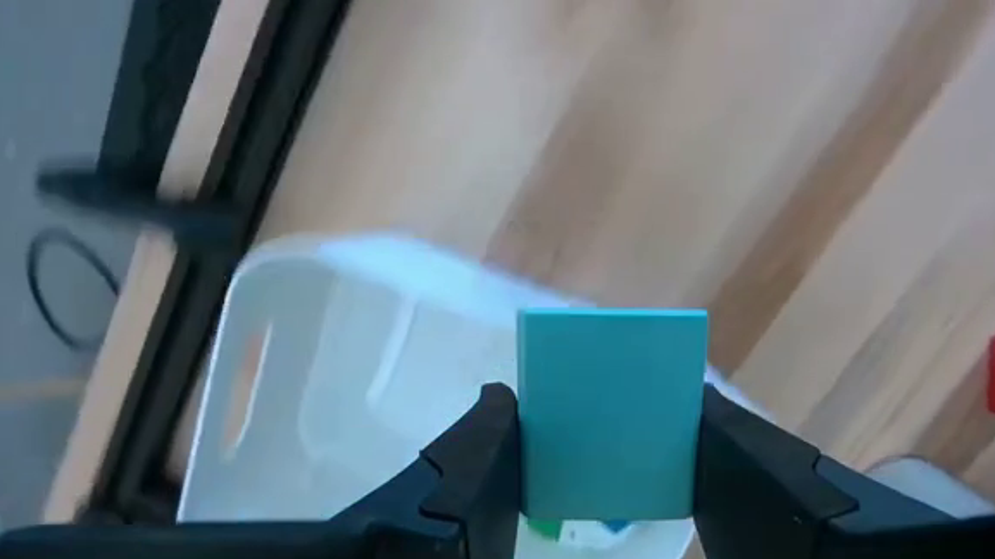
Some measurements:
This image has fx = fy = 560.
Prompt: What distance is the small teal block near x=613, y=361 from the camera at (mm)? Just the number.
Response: 87

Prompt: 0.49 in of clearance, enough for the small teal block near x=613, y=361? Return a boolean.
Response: False

